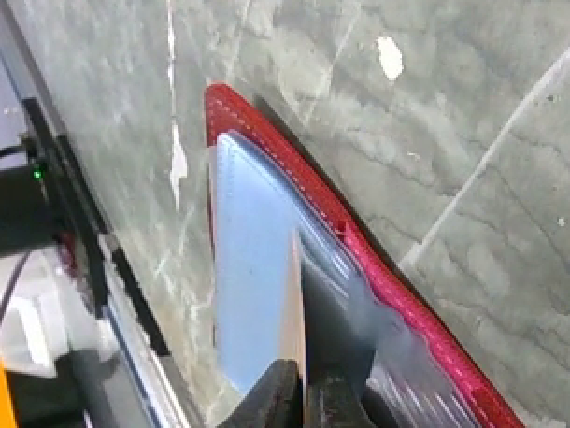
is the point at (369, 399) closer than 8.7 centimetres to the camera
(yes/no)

No

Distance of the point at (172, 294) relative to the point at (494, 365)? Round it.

~22 centimetres

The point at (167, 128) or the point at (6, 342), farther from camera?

The point at (6, 342)

